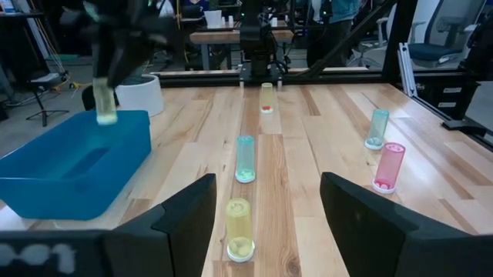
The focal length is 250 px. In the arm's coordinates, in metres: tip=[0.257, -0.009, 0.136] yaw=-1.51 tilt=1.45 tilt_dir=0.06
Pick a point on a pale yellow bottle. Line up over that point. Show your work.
Pale yellow bottle: at (239, 214)
Where the gripper would land: below the picture
Offset right in the picture ≈ -0.020 m
Offset up in the picture ≈ 0.076 m
Picture right, in the arm's axes = (cos(yaw), sin(yaw)) = (cos(-1.51), sin(-1.51)) = (0.061, -0.998)
Picture up, in the arm's axes = (-sin(yaw), cos(yaw)) = (0.998, 0.061)
Move = offset right × picture right + offset up × picture up = -0.020 × (0.061, -0.998) + 0.076 × (0.998, 0.061) = (0.075, 0.025) m
Target = tip + move = (0.257, -0.009) + (0.075, 0.025) = (0.332, 0.016) m
Length of the move = √(0.075² + 0.025²) = 0.079 m
Lined up before moving (within 0.02 m)? 0.079 ≥ 0.02, so no
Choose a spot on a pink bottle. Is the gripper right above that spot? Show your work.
Pink bottle: at (394, 150)
Where the gripper would land: below the picture
Offset right in the picture ≈ 0.163 m
Offset up in the picture ≈ 0.170 m
Picture right, in the arm's axes = (cos(yaw), sin(yaw)) = (cos(-1.51), sin(-1.51)) = (0.061, -0.998)
Picture up, in the arm's axes = (-sin(yaw), cos(yaw)) = (0.998, 0.061)
Move = offset right × picture right + offset up × picture up = 0.163 × (0.061, -0.998) + 0.170 × (0.998, 0.061) = (0.180, -0.152) m
Target = tip + move = (0.257, -0.009) + (0.180, -0.152) = (0.437, -0.161) m
Length of the move = √(0.180² + (-0.152)²) = 0.236 m
Lined up (within 0.02 m)? 0.236 ≥ 0.02, so no
